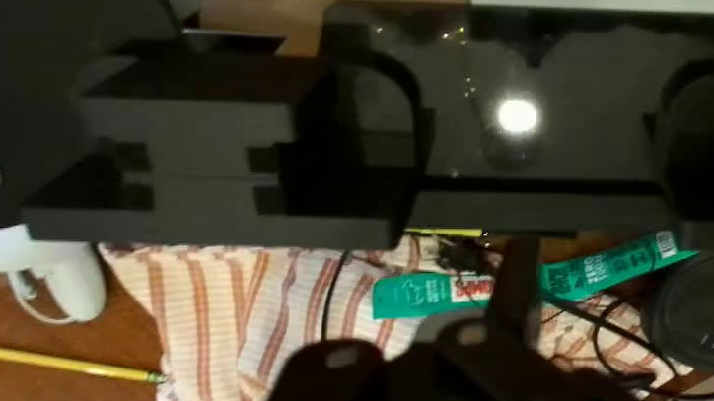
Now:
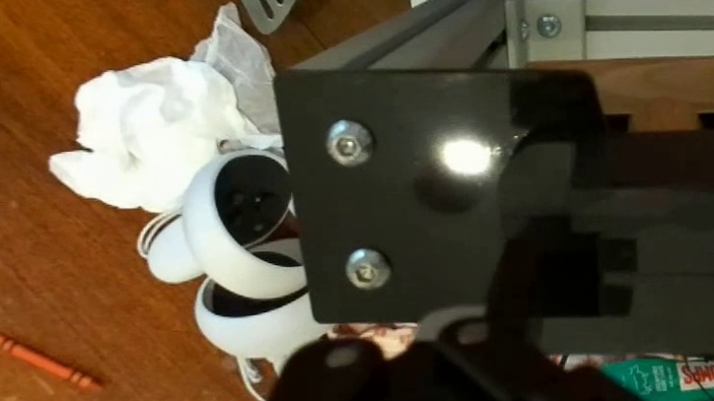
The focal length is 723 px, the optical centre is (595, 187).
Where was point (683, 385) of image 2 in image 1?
[455, 297]
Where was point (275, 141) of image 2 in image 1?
hidden
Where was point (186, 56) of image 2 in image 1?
out of view
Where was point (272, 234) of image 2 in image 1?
hidden
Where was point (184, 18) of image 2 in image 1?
out of view
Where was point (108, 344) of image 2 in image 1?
out of view
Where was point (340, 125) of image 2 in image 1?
out of view
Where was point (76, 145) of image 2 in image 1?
out of view
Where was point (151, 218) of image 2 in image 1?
out of view
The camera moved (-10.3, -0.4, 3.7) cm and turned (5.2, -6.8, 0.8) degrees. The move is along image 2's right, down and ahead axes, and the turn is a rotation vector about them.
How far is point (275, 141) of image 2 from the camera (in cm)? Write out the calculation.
Same point in image 1: hidden, so can't triangulate
Depth by eye ≈ 46.5 cm
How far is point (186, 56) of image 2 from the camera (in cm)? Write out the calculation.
Same point in image 1: out of view, so can't triangulate
Depth by eye ≈ 46.2 cm
